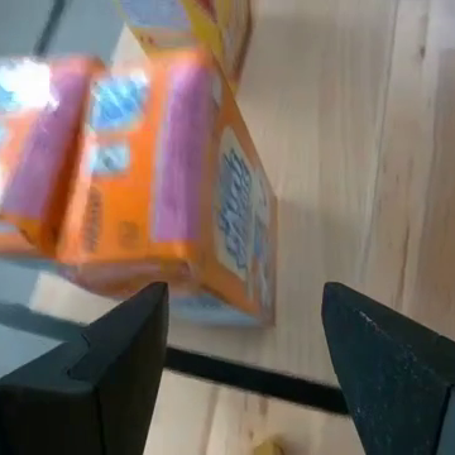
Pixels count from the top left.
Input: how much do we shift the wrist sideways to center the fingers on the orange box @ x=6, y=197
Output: Left by 72 millimetres
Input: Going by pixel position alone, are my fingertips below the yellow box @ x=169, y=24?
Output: Yes
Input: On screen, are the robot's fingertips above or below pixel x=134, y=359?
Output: Above
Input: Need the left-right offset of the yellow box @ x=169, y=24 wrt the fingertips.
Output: Left by 33 millimetres
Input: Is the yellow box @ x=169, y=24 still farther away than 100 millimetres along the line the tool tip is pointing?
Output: Yes
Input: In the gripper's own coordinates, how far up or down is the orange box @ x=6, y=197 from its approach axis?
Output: Up by 23 millimetres
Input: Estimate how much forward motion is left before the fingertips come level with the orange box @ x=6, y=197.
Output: 22 millimetres
